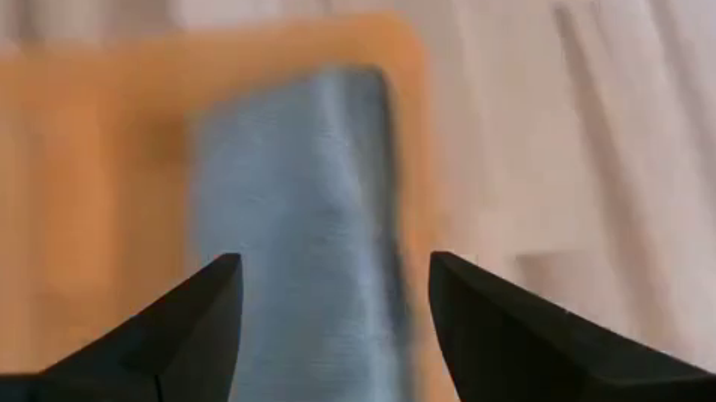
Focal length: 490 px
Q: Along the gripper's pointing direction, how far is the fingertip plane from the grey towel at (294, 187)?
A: 8.0 cm
